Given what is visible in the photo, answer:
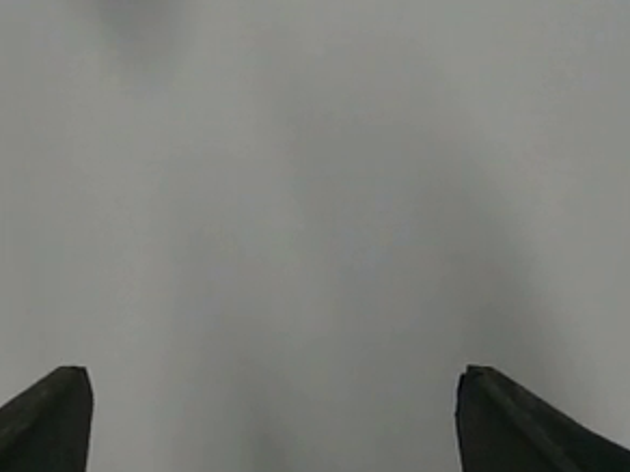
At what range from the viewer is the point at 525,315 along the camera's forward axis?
0.286 meters

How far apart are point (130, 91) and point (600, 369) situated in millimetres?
214

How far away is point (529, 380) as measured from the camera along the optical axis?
278 millimetres

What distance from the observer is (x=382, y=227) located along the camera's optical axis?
1.013 feet

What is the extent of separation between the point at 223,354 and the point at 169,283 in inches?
1.43

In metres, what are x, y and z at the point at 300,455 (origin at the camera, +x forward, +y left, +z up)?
(0.284, 0.005, -0.074)

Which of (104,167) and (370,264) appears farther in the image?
(104,167)

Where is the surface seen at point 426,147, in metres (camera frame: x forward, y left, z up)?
(0.317, -0.041, 0.032)

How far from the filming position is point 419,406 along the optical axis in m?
0.282

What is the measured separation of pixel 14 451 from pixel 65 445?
0.089 ft

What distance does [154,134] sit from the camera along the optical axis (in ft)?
1.130

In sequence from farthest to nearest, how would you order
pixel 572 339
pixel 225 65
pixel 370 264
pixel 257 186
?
pixel 225 65 > pixel 257 186 > pixel 370 264 > pixel 572 339

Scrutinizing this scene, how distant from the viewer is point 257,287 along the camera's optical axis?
0.310 meters

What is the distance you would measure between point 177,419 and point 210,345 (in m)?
0.028

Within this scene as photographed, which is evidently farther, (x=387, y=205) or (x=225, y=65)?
(x=225, y=65)

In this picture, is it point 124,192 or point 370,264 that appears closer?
point 370,264

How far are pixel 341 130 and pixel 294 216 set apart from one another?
3.9 centimetres

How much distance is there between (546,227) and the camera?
0.971 ft

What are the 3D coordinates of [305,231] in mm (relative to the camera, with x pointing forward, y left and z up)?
(314, 4, 1)

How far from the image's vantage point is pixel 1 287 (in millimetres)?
333

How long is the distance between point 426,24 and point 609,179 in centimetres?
9.4

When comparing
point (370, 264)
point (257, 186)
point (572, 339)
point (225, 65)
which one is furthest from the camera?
point (225, 65)

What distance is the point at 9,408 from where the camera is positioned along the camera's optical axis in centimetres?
12.2
